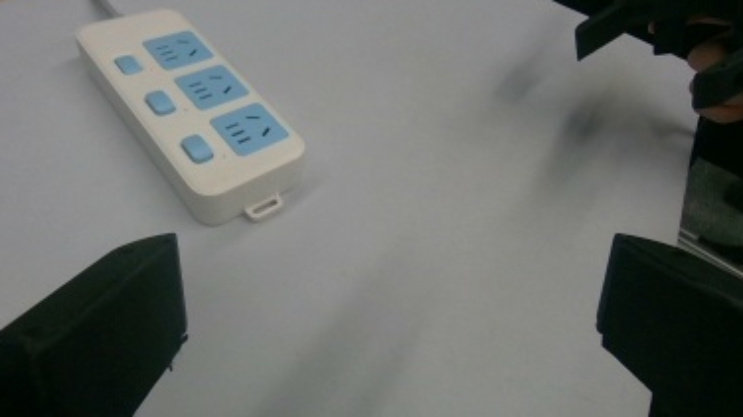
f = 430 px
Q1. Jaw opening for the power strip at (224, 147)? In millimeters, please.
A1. 74

